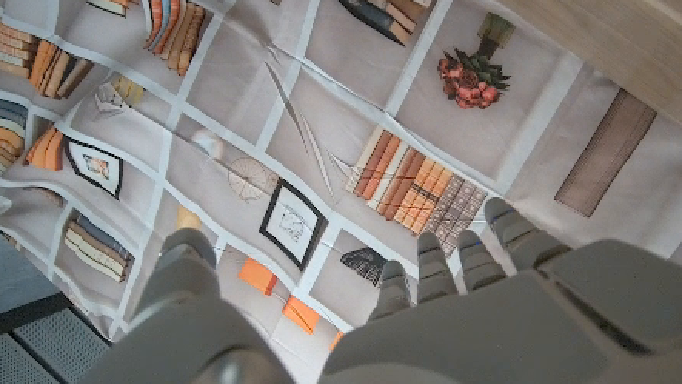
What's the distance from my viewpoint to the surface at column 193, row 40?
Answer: 60cm.
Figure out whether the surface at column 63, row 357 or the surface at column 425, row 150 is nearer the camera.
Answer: The surface at column 425, row 150.
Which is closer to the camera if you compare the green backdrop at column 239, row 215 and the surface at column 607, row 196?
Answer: No green backdrop in view.
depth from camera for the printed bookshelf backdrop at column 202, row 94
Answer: 60cm.
